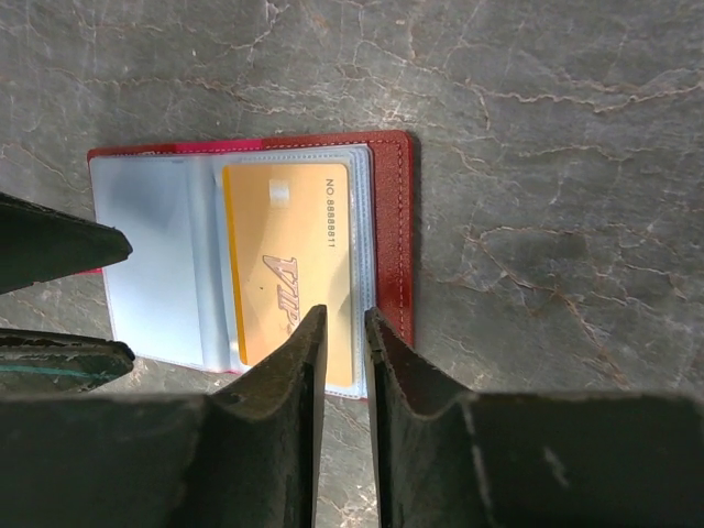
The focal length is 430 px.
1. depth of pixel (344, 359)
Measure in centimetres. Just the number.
16.7
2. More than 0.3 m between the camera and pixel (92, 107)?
No
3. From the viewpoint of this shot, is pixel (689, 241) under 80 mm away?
No
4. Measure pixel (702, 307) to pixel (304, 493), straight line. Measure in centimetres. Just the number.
12.6
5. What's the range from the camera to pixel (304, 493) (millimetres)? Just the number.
71
